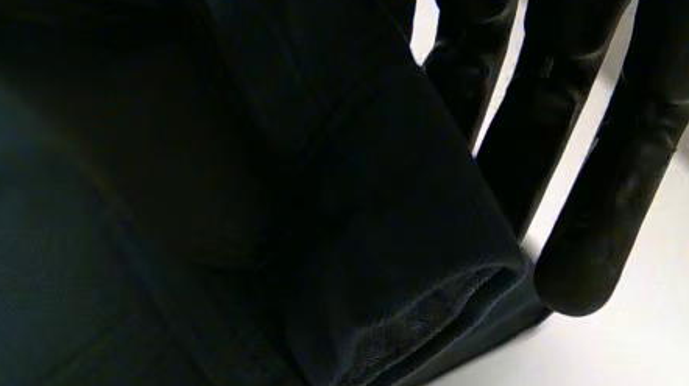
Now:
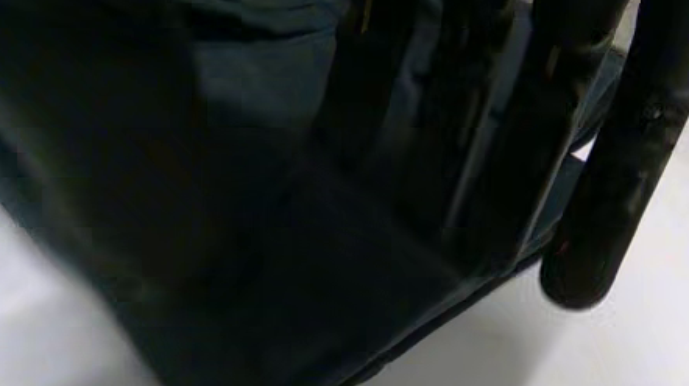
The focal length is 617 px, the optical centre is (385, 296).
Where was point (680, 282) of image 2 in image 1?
[618, 378]
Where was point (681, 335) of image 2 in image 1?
out of view
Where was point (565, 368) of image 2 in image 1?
out of view
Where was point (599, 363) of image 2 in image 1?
out of view
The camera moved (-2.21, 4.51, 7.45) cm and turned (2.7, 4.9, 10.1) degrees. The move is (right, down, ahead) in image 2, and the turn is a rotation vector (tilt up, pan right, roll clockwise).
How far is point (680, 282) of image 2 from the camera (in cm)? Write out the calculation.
In image 1: (618, 378)
Lens distortion: small
Without the rotation = (618, 378) rotated by (-2.7, -4.9, -10.1) degrees = (574, 368)
Shift in x = 574 − 680 = -106 px
Pixels from centre = 574 − 385 = 189 px
Depth = (focal length × move right − pixels from centre × move ahead) ÷ shift = (617 × (-2.21) − 189 × 7.45) ÷ (-106) = (-1363.57 − 1408.05) ÷ (-106) = -2771.62 ÷ (-106) = 26.1 cm
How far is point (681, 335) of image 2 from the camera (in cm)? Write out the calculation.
In image 1: out of view, so can't triangulate
Depth by eye ≈ 22.7 cm
